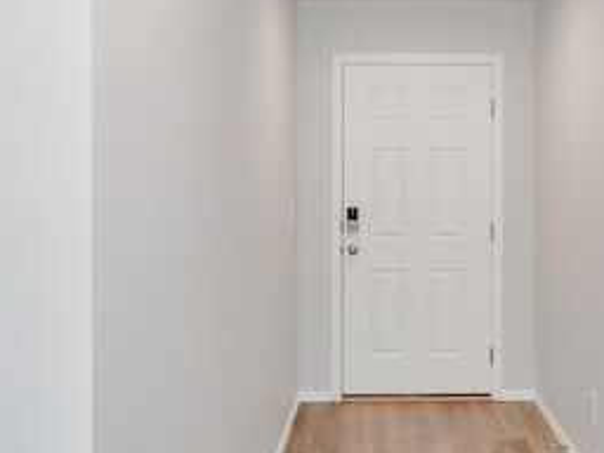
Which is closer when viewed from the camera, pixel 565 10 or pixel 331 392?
pixel 565 10

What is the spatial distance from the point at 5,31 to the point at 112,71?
0.18m

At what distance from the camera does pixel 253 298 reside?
10.1 ft

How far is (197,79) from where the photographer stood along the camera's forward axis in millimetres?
2124

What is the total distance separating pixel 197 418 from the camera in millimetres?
2152

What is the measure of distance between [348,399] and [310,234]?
1020 mm

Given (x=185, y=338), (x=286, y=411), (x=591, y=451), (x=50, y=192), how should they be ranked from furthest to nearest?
(x=286, y=411) → (x=591, y=451) → (x=185, y=338) → (x=50, y=192)

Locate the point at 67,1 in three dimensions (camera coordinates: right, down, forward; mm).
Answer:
(-389, -388, 1398)

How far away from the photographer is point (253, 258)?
10.1 ft

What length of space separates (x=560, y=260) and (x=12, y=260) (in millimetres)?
2941

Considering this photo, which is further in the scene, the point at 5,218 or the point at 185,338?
the point at 185,338

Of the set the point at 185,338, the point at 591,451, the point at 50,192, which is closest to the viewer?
the point at 50,192

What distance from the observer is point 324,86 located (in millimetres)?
4561

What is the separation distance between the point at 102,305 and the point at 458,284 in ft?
11.0

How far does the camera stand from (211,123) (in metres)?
2.29

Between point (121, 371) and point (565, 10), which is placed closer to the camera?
point (121, 371)

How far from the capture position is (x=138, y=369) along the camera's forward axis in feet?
5.43

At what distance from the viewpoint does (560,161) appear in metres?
3.73

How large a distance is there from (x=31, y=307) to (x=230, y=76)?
133cm

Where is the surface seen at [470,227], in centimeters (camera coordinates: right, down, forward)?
(103, 1, 448)

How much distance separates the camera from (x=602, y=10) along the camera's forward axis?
9.79 ft

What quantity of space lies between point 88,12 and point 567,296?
2882 millimetres

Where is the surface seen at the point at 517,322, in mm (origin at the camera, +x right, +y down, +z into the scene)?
(1318, 584, 4479)
